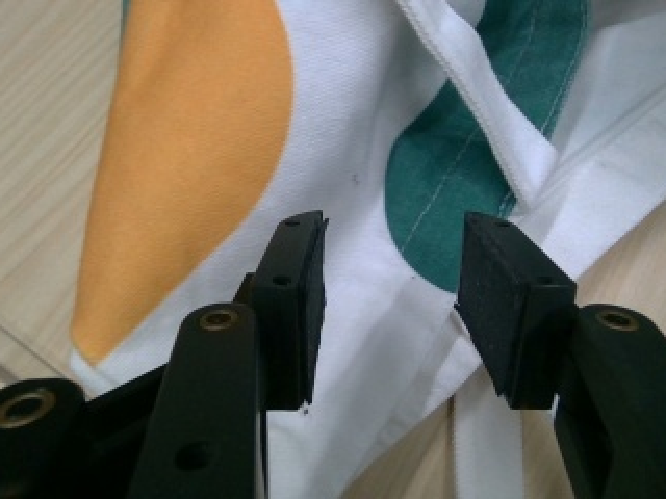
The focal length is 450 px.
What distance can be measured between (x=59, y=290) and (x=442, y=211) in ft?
0.49

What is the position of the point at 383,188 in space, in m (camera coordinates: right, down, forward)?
(0.017, -0.021, 0.152)

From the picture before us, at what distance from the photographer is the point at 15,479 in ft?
0.16

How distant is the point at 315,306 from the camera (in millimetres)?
89

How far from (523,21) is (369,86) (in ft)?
0.30

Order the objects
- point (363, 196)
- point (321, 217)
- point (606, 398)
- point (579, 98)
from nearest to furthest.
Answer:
point (606, 398)
point (321, 217)
point (363, 196)
point (579, 98)

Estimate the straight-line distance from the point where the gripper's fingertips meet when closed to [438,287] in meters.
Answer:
0.04

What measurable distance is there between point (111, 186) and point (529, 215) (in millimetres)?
135

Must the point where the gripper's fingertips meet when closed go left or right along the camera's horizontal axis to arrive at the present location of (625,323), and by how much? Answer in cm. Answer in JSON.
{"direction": "right", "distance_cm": 2.9}

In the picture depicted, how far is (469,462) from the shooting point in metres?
0.14

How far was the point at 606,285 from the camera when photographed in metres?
0.17

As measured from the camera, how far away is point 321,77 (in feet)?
0.41

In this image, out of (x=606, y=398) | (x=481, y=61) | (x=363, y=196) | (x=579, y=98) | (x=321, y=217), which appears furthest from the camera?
(x=579, y=98)

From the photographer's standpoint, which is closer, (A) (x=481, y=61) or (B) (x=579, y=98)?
(A) (x=481, y=61)

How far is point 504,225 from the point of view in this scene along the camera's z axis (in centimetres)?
9.5

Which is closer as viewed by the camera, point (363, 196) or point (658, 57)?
point (363, 196)

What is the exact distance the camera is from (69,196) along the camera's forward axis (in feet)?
0.65

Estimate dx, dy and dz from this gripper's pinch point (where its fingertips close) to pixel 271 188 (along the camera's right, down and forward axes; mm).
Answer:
(-35, -19, 17)

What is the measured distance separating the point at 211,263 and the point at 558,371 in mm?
91

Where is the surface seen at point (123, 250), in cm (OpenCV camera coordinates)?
(-5.5, 0.0, 12.4)

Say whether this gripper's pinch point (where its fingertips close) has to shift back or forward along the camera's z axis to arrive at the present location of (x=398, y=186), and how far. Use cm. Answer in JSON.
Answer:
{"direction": "forward", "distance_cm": 3.8}

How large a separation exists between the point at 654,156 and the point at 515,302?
0.446ft

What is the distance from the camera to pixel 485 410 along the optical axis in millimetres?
147

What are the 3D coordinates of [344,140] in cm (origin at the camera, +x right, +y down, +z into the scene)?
(0.4, -3.2, 13.2)

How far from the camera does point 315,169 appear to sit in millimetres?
131

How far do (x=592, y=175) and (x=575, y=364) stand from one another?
4.68 inches

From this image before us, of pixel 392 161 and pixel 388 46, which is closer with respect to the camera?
pixel 388 46
